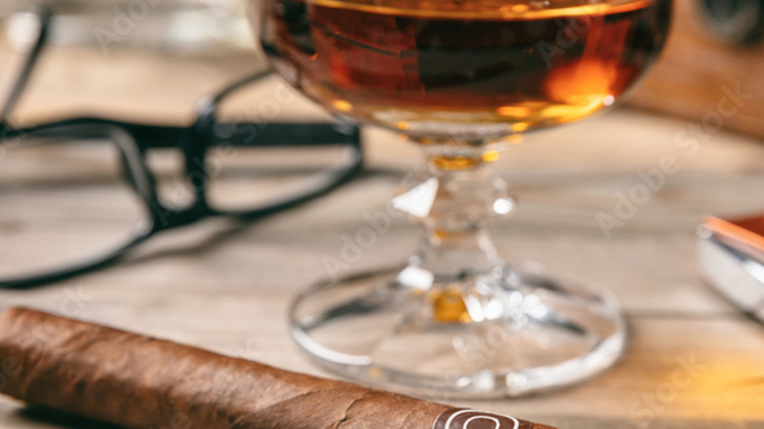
Query: Give me the depth of the amber brandy liquid seen at column 460, row 32. No need to be exact. Don't use digits.
Result: thirty-five centimetres
Query: For this image, is the camera closer to the black eyeglass frame seen at column 136, row 171 or not, when compared with the spot at pixel column 452, row 112?
Result: no
Query: How far apart, point to point, are the black eyeglass frame seen at column 136, row 171 and the amber brandy liquid seen at column 460, row 32? No need to be exact. Don't use digits.
Result: thirteen centimetres
Query: depth from camera for the glass foot base seen at column 459, row 332
No need to be exact. Don't use digits.
Result: thirty-eight centimetres
Query: How much distance separates the camera from the spot at pixel column 736, row 277? No need to be exact. Don't use digits.
Result: forty centimetres
Query: What depth would a depth sensor at the camera report for the spot at pixel column 635, row 13? No need to be exact. Don't use digits.
Result: thirty-seven centimetres
Query: Guess how far the spot at pixel column 582, row 19 is from the lens. No need to be exact. Don't use digits.
Result: thirty-five centimetres
